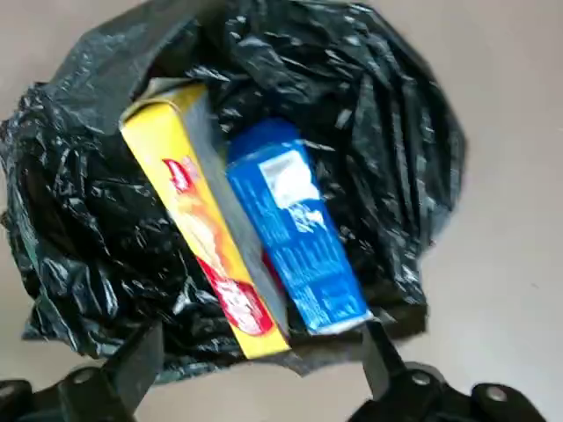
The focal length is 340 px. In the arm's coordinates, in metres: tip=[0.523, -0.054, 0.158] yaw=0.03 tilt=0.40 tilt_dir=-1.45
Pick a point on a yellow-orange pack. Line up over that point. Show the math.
Yellow-orange pack: pixel (172, 138)
Going straight down, the gripper lands at: (267, 220)
Offset right in the image ≈ -0.048 m
Offset up in the image ≈ 0.068 m
Image right, in the arm's axes = (cos(yaw), sin(yaw)) = (cos(0.03), sin(0.03)) = (1.000, 0.030)
Image up, in the arm's axes = (-sin(yaw), cos(yaw)) = (-0.030, 1.000)
Move = offset right · image right + offset up · image up = -0.048 · (1.000, 0.030) + 0.068 · (-0.030, 1.000) = (-0.050, 0.067) m
Target = tip + move = (0.523, -0.054) + (-0.050, 0.067) = (0.473, 0.013) m
Length of the move = √((-0.050)² + 0.067²) = 0.084 m
Lined up to begin with (within 0.02 m)? 0.084 ≥ 0.02, so no
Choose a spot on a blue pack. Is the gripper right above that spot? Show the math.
Blue pack: pixel (270, 178)
Going straight down, the gripper lands at: (267, 220)
Offset right in the image ≈ 0.003 m
Offset up in the image ≈ 0.032 m
Image right, in the arm's axes = (cos(yaw), sin(yaw)) = (cos(0.03), sin(0.03)) = (1.000, 0.030)
Image up, in the arm's axes = (-sin(yaw), cos(yaw)) = (-0.030, 1.000)
Move = offset right · image right + offset up · image up = 0.003 · (1.000, 0.030) + 0.032 · (-0.030, 1.000) = (0.002, 0.032) m
Target = tip + move = (0.523, -0.054) + (0.002, 0.032) = (0.525, -0.022) m
Length of the move = √(0.002² + 0.032²) = 0.032 m
Lined up (within 0.02 m)? 0.032 ≥ 0.02, so no
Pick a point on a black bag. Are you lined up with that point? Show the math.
Black bag: pixel (106, 264)
Going straight down, the gripper lands at: (267, 220)
Offset right in the image ≈ -0.153 m
Offset up in the image ≈ -0.072 m
Image right, in the arm's axes = (cos(yaw), sin(yaw)) = (cos(0.03), sin(0.03)) = (1.000, 0.030)
Image up, in the arm's axes = (-sin(yaw), cos(yaw)) = (-0.030, 1.000)
Move = offset right · image right + offset up · image up = -0.153 · (1.000, 0.030) + (-0.072) · (-0.030, 1.000) = (-0.151, -0.077) m
Target = tip + move = (0.523, -0.054) + (-0.151, -0.077) = (0.372, -0.131) m
Length of the move = √((-0.151)² + (-0.077)²) = 0.169 m
Lined up (within 0.02 m)? 0.169 ≥ 0.02, so no
